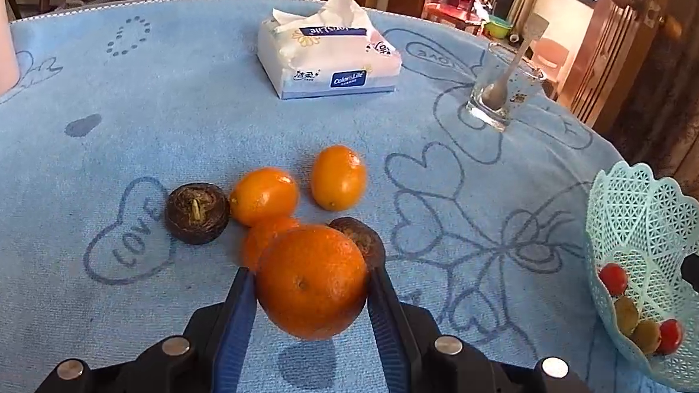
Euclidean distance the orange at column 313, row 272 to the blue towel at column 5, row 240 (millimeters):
212
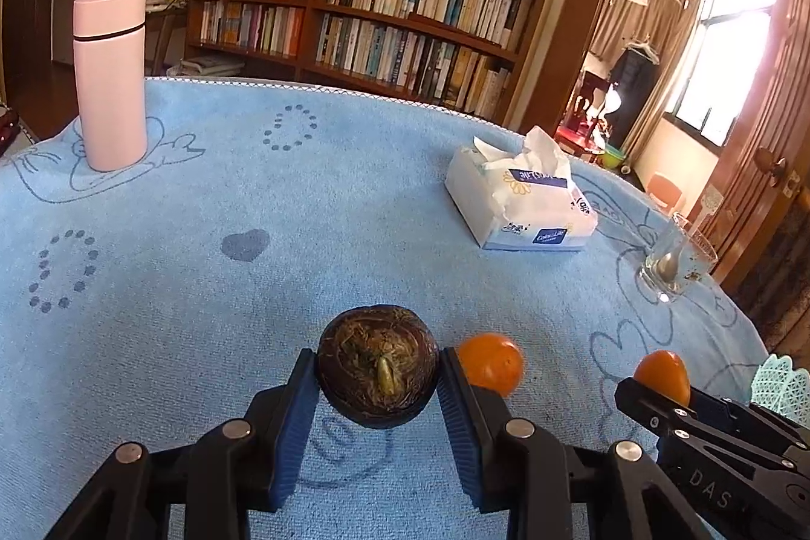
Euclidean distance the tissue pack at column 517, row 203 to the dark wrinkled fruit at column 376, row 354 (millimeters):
213
